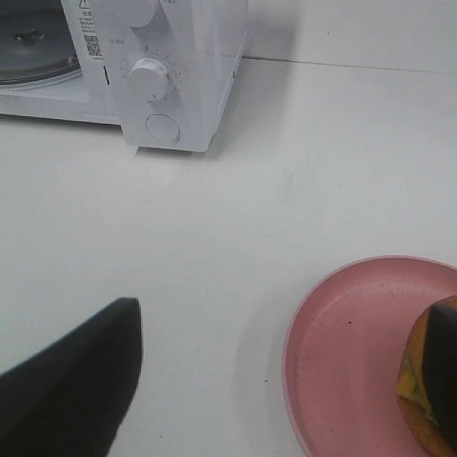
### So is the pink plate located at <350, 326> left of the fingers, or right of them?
Right.

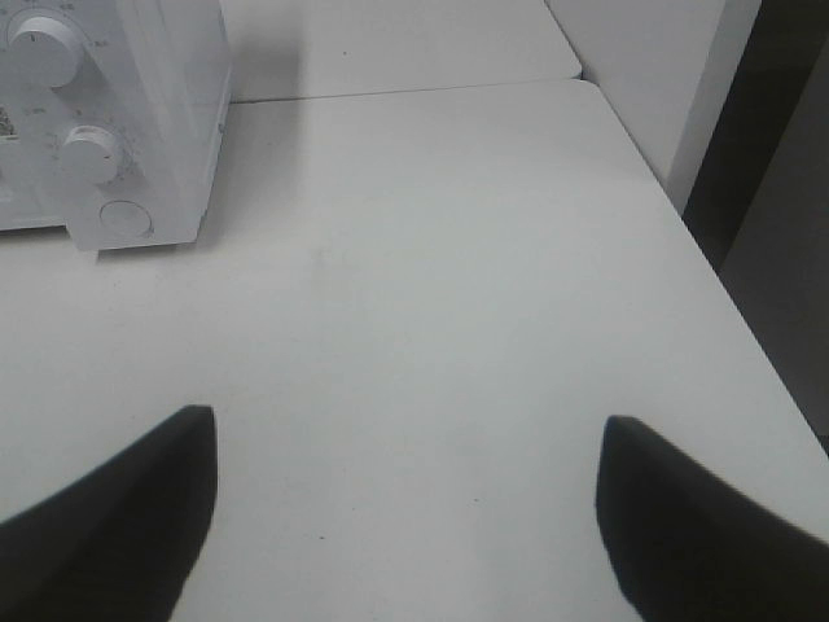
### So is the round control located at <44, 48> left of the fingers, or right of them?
Left.

